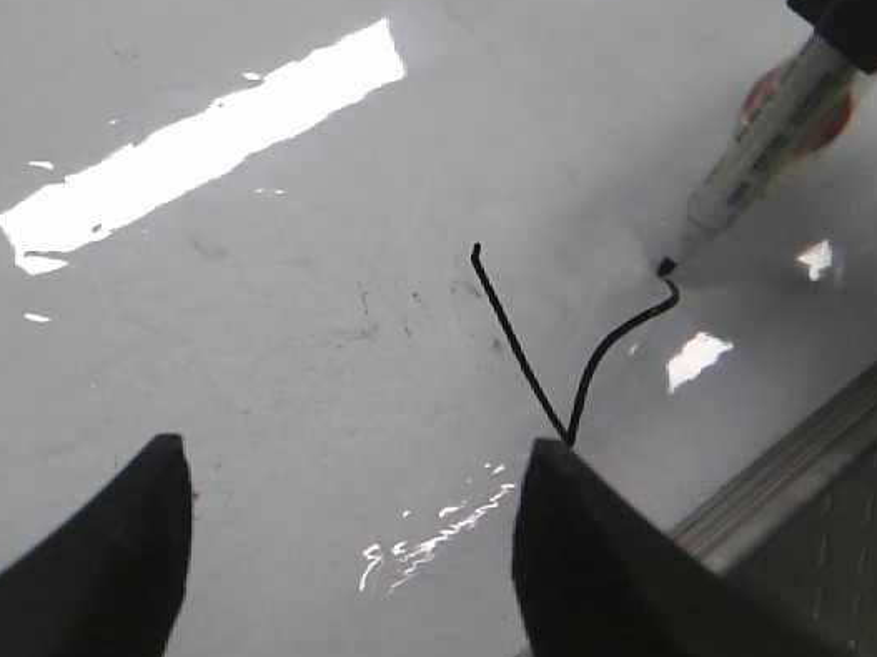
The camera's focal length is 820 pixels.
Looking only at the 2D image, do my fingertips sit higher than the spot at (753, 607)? Yes
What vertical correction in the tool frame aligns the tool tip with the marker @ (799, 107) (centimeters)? Up 3.1 centimeters
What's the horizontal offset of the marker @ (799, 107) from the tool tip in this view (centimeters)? Right 12.7 centimeters
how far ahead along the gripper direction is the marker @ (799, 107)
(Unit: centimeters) About 13.4 centimeters
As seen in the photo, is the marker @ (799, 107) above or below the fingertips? Above
